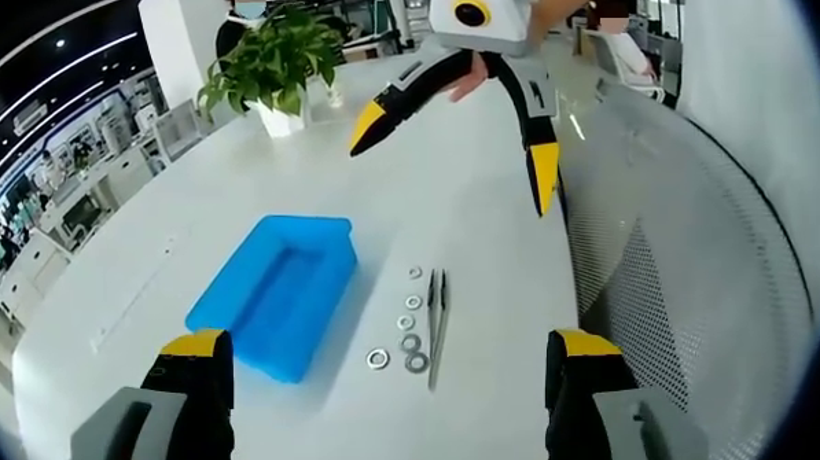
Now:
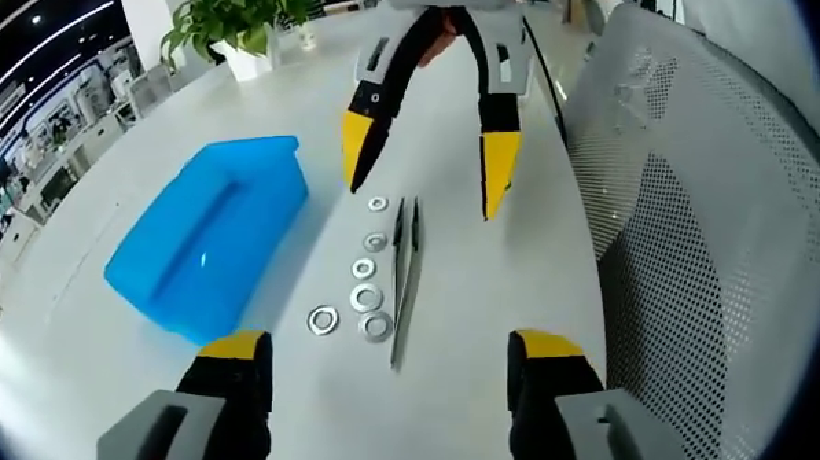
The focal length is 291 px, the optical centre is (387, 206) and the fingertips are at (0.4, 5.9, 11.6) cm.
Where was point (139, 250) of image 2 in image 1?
[215, 303]
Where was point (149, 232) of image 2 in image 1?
[223, 289]
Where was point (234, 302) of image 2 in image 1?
[307, 349]
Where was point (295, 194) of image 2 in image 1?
[348, 264]
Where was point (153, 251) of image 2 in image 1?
[226, 305]
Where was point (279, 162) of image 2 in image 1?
[335, 240]
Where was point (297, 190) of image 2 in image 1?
[349, 260]
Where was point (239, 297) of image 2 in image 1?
[311, 344]
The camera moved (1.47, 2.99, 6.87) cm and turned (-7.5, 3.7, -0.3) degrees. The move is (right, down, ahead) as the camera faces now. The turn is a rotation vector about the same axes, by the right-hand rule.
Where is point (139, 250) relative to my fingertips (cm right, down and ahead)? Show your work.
Match in image 1: (215, 303)
Lens distortion: too large to triangulate
Depth by eye ≈ 17.4 cm
Right of the camera ≈ -20.6 cm
Down from the camera ≈ 3.7 cm
From the fingertips = (right, down, depth) − fingertips = (-20.6, 3.7, 17.4) − (0.4, 5.9, 11.6) = (-21.0, -2.2, 5.8) cm
Between the fingers? no
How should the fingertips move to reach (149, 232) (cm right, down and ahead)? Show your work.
Match in image 1: (223, 289)
Lens distortion: too large to triangulate
Depth by eye ≈ 18.5 cm
Right of the camera ≈ -20.3 cm
Down from the camera ≈ 2.3 cm
From the fingertips = (right, down, depth) − fingertips = (-20.3, 2.3, 18.5) − (0.4, 5.9, 11.6) = (-20.7, -3.6, 6.9) cm
Between the fingers? no
